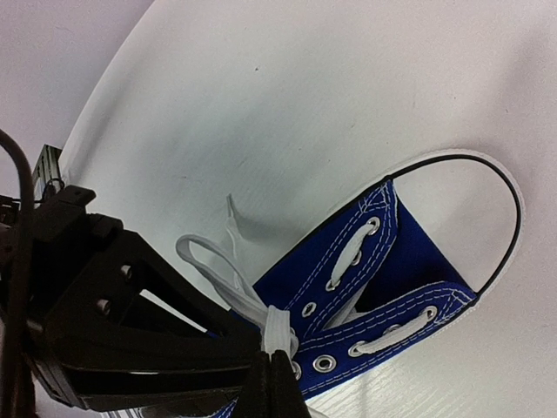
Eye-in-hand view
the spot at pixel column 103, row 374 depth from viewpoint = 0.09 m
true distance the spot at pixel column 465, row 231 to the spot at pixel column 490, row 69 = 0.12 m
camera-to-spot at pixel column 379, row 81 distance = 0.19 m
